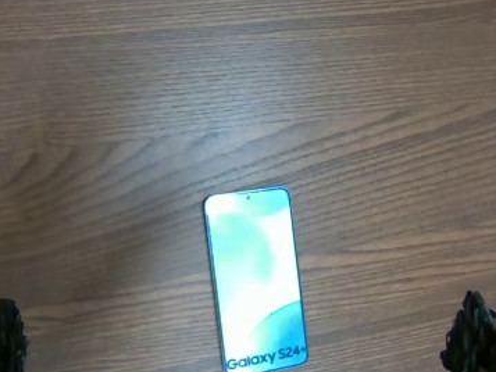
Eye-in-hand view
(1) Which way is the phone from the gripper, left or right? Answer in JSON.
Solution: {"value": "right"}
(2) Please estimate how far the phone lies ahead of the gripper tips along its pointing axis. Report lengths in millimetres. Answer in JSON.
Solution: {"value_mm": 233}
